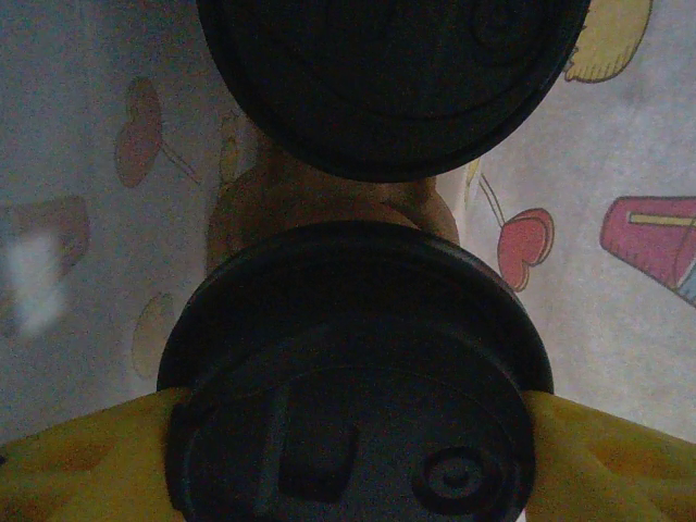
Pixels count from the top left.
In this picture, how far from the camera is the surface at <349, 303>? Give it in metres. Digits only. 0.067
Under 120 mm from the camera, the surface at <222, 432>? yep
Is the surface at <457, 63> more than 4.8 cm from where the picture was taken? yep
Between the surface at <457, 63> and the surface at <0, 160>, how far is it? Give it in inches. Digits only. 3.9
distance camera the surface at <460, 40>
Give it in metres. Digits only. 0.085
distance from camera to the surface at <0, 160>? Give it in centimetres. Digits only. 8.9
